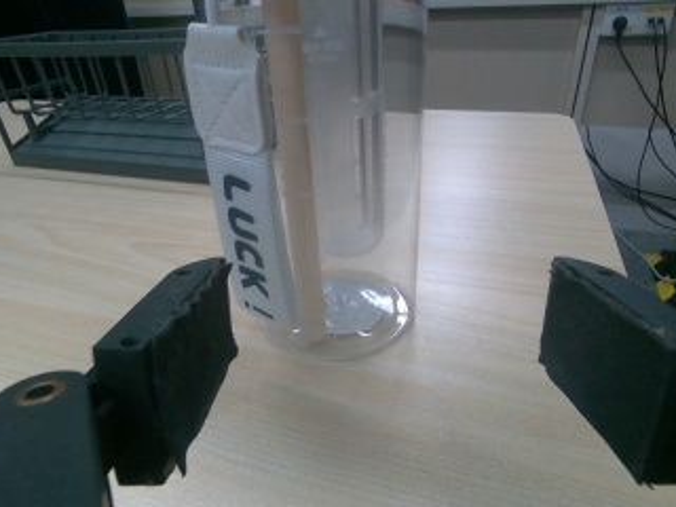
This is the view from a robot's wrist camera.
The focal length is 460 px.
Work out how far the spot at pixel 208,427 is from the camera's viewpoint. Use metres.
0.173 metres.
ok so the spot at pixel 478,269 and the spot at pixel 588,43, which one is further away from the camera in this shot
The spot at pixel 588,43.
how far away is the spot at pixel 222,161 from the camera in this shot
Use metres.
0.138 metres.
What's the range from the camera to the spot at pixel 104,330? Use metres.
0.226 metres.
